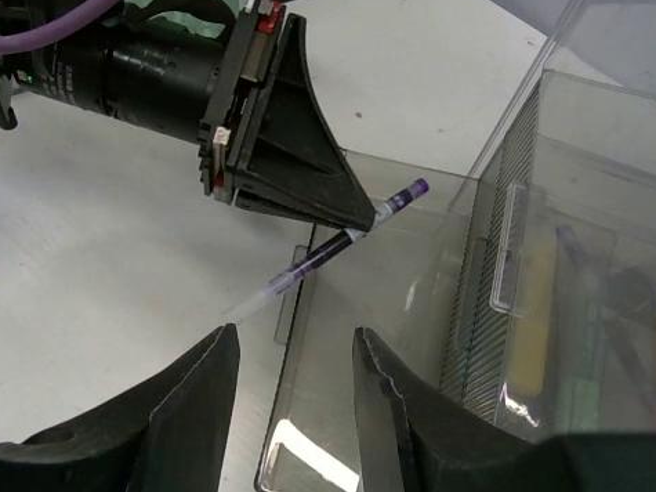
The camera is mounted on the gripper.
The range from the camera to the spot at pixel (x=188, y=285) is 39 centimeters.
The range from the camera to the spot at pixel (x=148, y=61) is 26 centimeters.
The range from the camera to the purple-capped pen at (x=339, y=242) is 31 centimeters.
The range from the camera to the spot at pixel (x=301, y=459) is 34 centimeters.
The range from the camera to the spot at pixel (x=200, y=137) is 27 centimeters.
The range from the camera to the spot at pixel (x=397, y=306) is 40 centimeters.
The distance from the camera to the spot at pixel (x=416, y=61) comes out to 52 centimeters.
